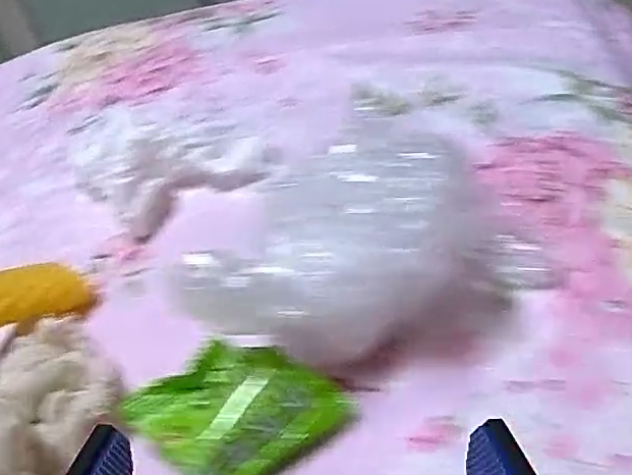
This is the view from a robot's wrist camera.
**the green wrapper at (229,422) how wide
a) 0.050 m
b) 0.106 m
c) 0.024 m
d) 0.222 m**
a) 0.050 m

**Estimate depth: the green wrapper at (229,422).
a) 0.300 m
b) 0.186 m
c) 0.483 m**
b) 0.186 m

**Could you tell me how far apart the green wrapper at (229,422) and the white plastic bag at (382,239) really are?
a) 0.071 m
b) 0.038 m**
a) 0.071 m

